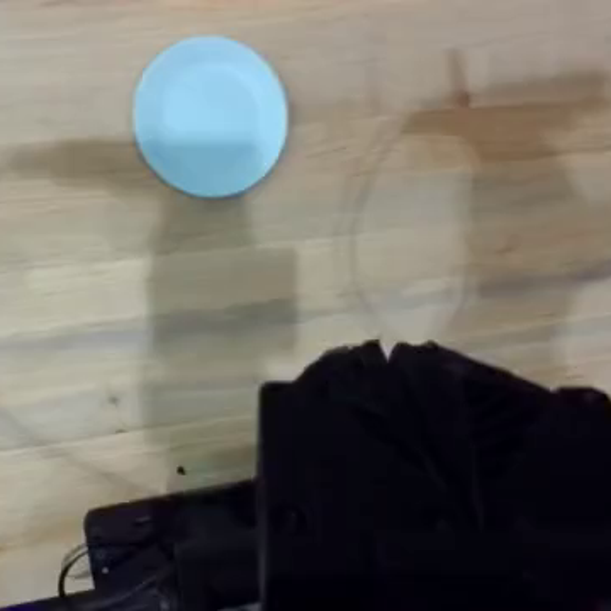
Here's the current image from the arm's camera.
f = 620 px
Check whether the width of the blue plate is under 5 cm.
no

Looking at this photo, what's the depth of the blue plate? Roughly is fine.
46 cm

